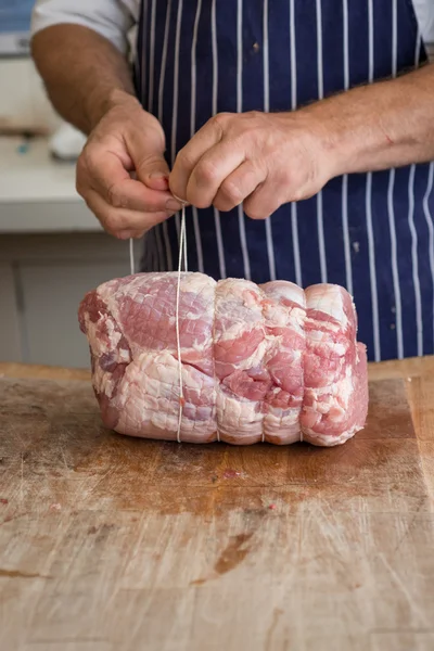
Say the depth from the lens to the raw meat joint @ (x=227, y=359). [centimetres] Estimated at 105.5 centimetres.
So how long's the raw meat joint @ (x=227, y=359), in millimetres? Around 230 millimetres long.
